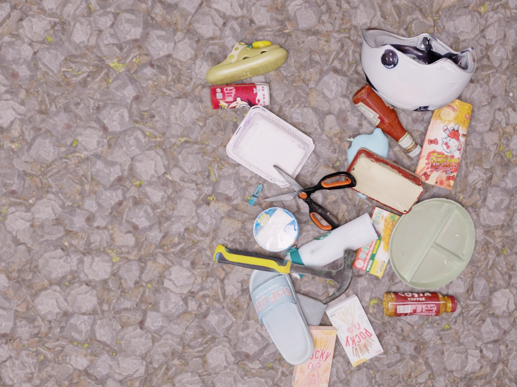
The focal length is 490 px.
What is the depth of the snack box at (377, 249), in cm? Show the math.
Opposite edges: (390, 211), (367, 272)
Actual size across the view ≈ 15.7 cm
Size in pixels = √((390 - 367)² + (272 - 211)²) = 65 px
Distance from the camera = focal length × actual size / size in pixels = 490 × 15.7 / 65 = 118.4 cm
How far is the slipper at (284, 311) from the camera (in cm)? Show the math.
Opposite edges: (263, 270), (298, 364)
Actual size across the view ≈ 22.7 cm
Size in pixels = √((298 - 263)² + (364 - 270)²) = 100 px
Distance from the camera = focal length × actual size / size in pixels = 490 × 22.7 / 100 = 111.2 cm
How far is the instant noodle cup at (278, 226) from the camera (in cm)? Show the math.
Opposite edges: (253, 229), (299, 229)
Actual size across the view ≈ 10.4 cm
Size in pixels = 299 - 253 = 46 px
Distance from the camera = focal length × actual size / size in pixels = 490 × 10.4 / 46 = 110.8 cm
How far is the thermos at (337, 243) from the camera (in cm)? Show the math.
Opposite edges: (284, 259), (370, 217)
Actual size across the view ≈ 22.1 cm
Size in pixels = √((370 - 284)² + (259 - 217)²) = 96 px
Distance from the camera = focal length × actual size / size in pixels = 490 × 22.1 / 96 = 112.8 cm
